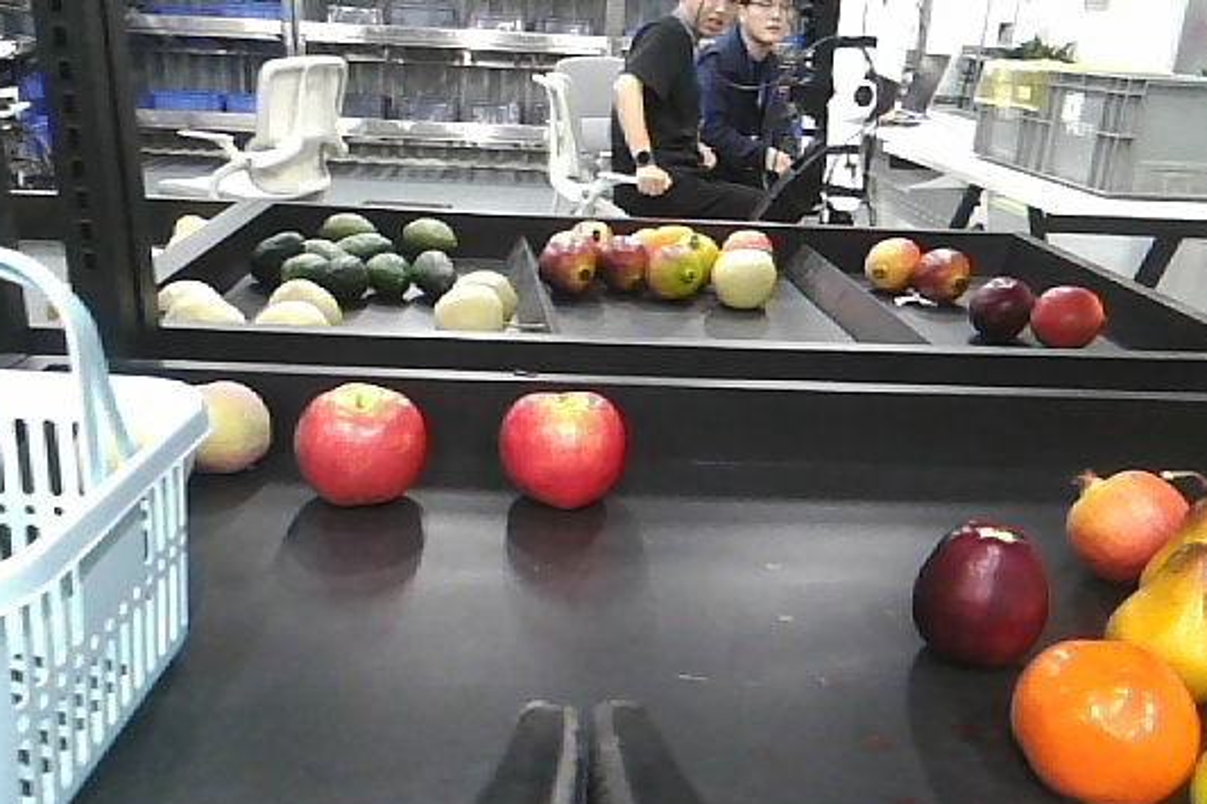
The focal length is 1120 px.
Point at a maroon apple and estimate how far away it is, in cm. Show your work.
Position in the image: (999, 306)
Opposite edges: (980, 287), (1022, 329)
Size in pixels = sqrt((1022 - 980)^2 + (329 - 287)^2) = 59 px
Actual size: about 7.2 cm
Distance from the camera = focal length * actual size / size in pixels = 1120 * 7.2 / 59 = 136.7 cm
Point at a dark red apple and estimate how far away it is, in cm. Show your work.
Position in the image: (979, 599)
Opposite edges: (970, 665), (993, 524)
Size in pixels = sqrt((993 - 970)^2 + (665 - 524)^2) = 143 px
Actual size: about 8.4 cm
Distance from the camera = focal length * actual size / size in pixels = 1120 * 8.4 / 143 = 65.8 cm
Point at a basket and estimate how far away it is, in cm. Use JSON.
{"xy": [32, 465], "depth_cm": 64.3}
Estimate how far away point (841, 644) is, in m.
0.700
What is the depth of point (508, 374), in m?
0.969
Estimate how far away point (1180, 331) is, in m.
1.239
